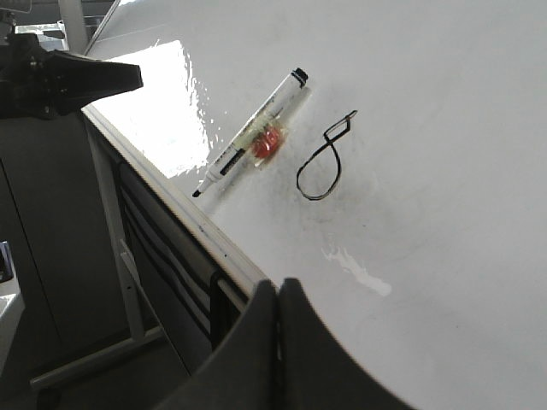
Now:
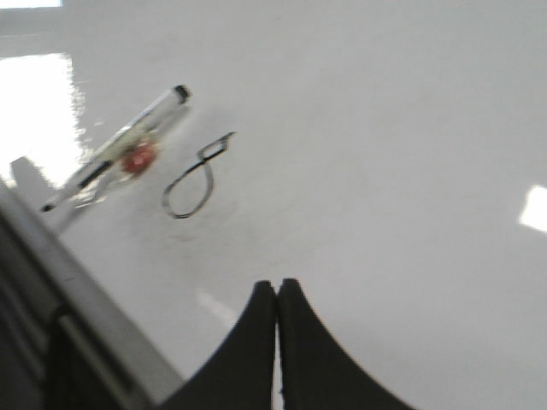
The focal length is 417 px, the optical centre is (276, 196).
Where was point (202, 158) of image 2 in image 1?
[328, 139]
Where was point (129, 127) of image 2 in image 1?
[255, 116]
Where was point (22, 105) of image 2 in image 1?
[156, 99]
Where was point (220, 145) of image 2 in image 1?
[344, 125]
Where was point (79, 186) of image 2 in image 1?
[220, 173]
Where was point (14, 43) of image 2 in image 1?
[137, 38]
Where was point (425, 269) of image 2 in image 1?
out of view
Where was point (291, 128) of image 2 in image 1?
[418, 101]
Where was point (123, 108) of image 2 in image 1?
[245, 94]
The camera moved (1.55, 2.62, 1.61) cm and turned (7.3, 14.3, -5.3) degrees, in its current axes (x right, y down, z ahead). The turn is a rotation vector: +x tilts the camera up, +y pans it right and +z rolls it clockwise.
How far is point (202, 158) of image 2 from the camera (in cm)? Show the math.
Match in image 1: (328, 139)
Lens distortion: small
With the camera's turn undone = (328, 139) rotated by (-7.3, -14.3, 5.3) degrees = (226, 193)
Shift in y = 193 - 158 = 35 px
Pixels from centre = 193 - 196 = -3 px
Depth = (focal length * move down - pixels from centre * move ahead) / shift = (417 * 2.62 - (-3) * 1.61) / 35 = (1092.54 - (-4.83)) / 35 = 1097.37 / 35 = 31.4 cm
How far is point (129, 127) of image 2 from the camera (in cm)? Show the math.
Match in image 1: (255, 116)
Lens distortion: small
With the camera's turn undone = (255, 116) rotated by (-7.3, -14.3, 5.3) degrees = (154, 161)
Shift in y = 161 - 127 = 34 px
Pixels from centre = 161 - 196 = -35 px
Depth = (focal length * move down - pixels from centre * move ahead) / shift = (417 * 2.62 - (-35) * 1.61) / 34 = (1092.54 - (-56.35)) / 34 = 1148.89 / 34 = 33.8 cm
